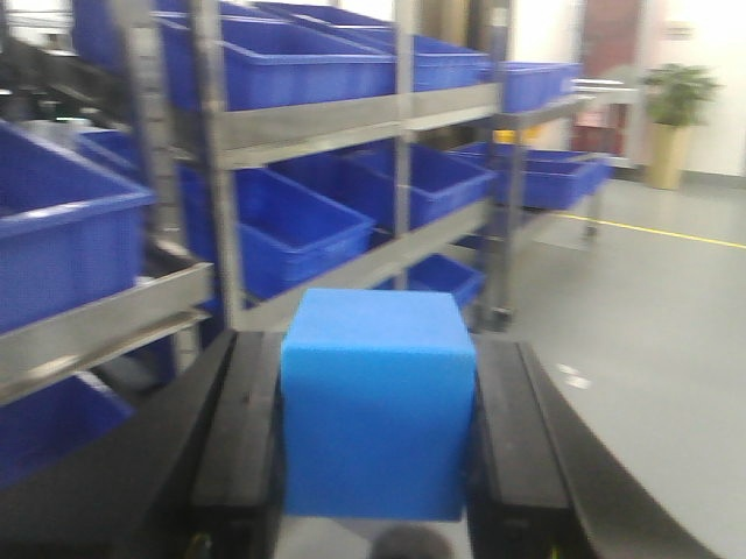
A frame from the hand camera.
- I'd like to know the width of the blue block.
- 3.3cm
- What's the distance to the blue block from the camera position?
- 9.9cm
